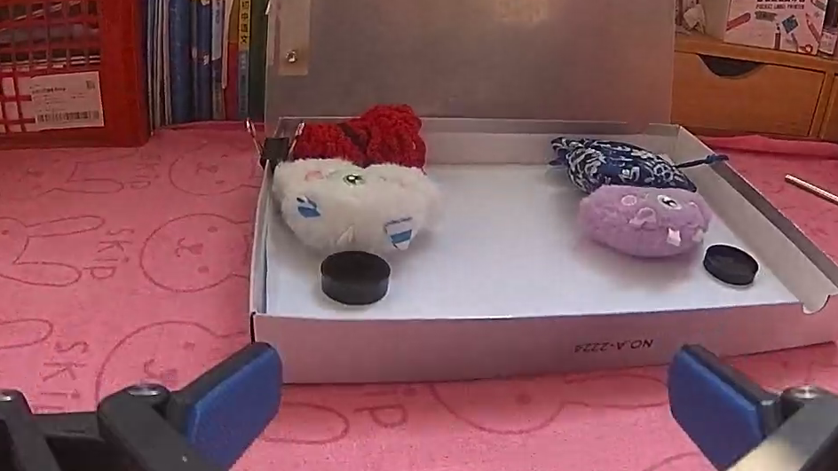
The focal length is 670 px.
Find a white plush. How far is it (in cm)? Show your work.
Pixel: (336, 207)
Opposite edges: (277, 204), (436, 211)
Span in the image = √((436 − 277)² + (211 − 204)²) = 159 px
True span ≈ 8.4 cm
Distance from the camera = focal length × true span / span in the image = 670 × 8.4 / 159 = 35.4 cm
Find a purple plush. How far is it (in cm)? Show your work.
Pixel: (633, 219)
Opposite edges: (579, 217), (706, 227)
Span in the image = √((706 − 579)² + (227 − 217)²) = 127 px
True span ≈ 7.4 cm
Distance from the camera = focal length × true span / span in the image = 670 × 7.4 / 127 = 39.0 cm
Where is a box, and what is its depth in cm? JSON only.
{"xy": [504, 7], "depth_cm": 49.4}
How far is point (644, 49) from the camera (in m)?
0.516
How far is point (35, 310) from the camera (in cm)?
26.9
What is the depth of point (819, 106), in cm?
60.7
